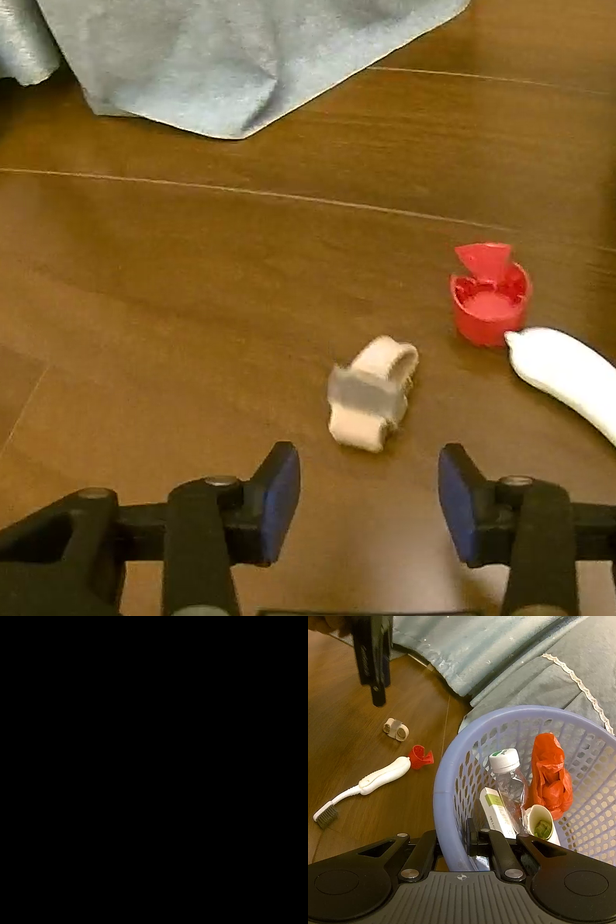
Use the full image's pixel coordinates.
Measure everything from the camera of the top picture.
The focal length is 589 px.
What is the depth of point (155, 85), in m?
0.35
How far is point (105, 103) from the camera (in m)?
0.37
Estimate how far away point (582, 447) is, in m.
0.22
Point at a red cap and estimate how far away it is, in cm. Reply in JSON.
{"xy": [488, 298], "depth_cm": 24.1}
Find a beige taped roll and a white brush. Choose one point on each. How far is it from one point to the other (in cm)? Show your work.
Beige taped roll: at (373, 392), depth: about 21.5 cm
White brush: at (604, 405), depth: about 21.9 cm
Offset in the image plane: about 9.0 cm
Depth offset = 21.9 - 21.5 = 0.4 cm
Distance = sqrt(offset in the image plane^2 + depth offset^2) = sqrt(9.0^2 + 0.4^2) = 9.0 cm
